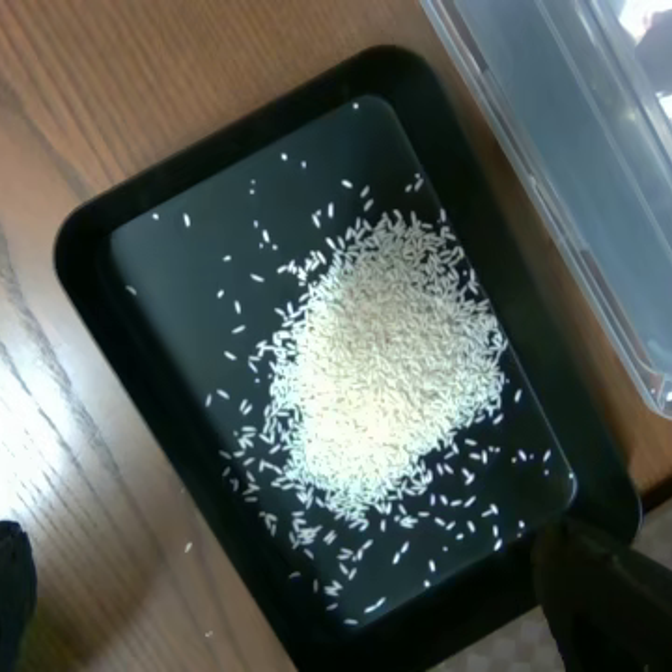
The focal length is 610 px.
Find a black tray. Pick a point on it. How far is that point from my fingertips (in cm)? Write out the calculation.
Where the fingertips would meet: at (274, 551), depth: about 9.5 cm
Black tray: at (98, 252), depth: about 29.4 cm
Forward = object depth - fingertip depth = 29.4 - 9.5 = 19.9 cm
Right of the fingertips: about -8.8 cm
Down from the fingertips: about -7.4 cm
Total distance = sqrt(forward^2 + right^2 + down^2) = sqrt(19.9^2 + (-8.8)^2 + (-7.4)^2) = 23.0 cm
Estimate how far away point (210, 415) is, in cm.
30.9
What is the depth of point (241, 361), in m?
0.307
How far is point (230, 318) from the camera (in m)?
0.304
